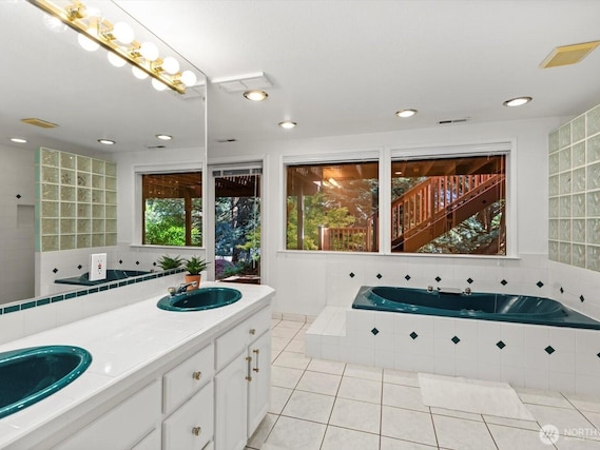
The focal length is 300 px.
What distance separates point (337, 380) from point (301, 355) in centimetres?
53

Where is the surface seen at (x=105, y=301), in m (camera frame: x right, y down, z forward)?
(-0.96, 0.38, 1.49)

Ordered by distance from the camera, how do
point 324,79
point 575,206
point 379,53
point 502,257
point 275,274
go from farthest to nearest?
point 275,274 → point 502,257 → point 575,206 → point 324,79 → point 379,53

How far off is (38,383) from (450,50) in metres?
2.48

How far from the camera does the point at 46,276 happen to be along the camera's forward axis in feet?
4.15

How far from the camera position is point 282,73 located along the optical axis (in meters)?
2.08

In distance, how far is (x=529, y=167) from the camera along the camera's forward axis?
3.12m

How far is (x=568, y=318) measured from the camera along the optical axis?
2.42m

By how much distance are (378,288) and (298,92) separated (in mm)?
2250

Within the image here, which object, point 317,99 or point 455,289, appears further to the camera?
point 455,289

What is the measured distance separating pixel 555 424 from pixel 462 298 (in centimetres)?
135

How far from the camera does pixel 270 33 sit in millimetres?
1645

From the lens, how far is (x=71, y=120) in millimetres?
1402

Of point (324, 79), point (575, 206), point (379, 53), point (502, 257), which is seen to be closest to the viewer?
point (379, 53)

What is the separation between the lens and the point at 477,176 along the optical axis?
11.2 ft

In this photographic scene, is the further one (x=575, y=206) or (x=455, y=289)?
(x=455, y=289)

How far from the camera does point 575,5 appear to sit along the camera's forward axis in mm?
1432

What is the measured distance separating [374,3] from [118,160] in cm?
154

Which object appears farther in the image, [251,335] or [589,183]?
[589,183]

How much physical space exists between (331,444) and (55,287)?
168cm

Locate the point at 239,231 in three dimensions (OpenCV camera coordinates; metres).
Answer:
(-0.80, 0.08, 4.01)

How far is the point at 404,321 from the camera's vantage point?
269 cm

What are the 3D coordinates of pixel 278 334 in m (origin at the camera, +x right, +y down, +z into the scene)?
(-0.24, 1.25, 3.44)
